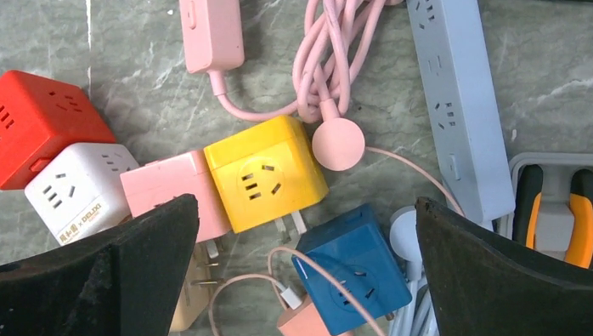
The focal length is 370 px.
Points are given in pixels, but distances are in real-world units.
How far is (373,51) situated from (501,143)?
4.42 inches

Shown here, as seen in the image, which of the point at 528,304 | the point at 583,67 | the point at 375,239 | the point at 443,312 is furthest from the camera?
the point at 583,67

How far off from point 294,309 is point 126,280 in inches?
8.19

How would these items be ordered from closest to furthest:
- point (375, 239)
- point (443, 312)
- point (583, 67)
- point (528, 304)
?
point (528, 304), point (443, 312), point (375, 239), point (583, 67)

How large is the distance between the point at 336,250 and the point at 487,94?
0.448 ft

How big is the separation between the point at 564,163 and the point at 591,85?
0.07 metres

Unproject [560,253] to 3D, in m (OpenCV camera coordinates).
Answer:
(0.192, 0.062, 0.256)

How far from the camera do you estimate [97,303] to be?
0.283ft

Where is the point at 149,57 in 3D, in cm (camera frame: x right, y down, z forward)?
(-11.7, -8.9, 30.0)

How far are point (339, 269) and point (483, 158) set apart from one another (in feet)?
0.38

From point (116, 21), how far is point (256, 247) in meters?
0.21

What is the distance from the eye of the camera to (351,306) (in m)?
0.23

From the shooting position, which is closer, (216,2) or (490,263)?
(490,263)

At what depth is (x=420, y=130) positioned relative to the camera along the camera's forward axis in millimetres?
274

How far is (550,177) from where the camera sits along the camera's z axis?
256 mm

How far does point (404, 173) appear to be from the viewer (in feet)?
0.92

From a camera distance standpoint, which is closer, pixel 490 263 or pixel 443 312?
pixel 490 263

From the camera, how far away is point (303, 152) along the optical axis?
9.06 inches

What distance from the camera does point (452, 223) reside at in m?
0.11

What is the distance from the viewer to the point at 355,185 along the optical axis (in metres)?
0.29

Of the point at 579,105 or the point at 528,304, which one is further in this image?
the point at 579,105

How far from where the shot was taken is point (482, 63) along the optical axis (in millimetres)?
222

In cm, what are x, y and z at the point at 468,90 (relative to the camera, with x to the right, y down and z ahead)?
(10.8, -4.8, 22.2)
